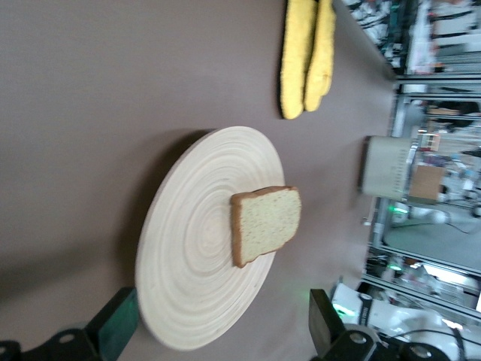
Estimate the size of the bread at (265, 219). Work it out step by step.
True size ≈ 10.9 cm
Edge pixels: (265, 188), (267, 253)
Apparent size = √((267 − 265)² + (253 − 188)²) = 65 px
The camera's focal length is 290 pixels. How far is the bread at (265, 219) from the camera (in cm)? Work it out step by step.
Depth = focal length × true size ÷ apparent size = 290 × 10.9 ÷ 65 = 48.6 cm
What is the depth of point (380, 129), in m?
1.383
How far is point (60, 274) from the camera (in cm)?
25.1
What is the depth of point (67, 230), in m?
0.249
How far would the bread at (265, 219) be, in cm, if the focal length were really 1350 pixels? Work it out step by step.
Depth = focal length × true size ÷ apparent size = 1350 × 10.9 ÷ 65 = 226.4 cm
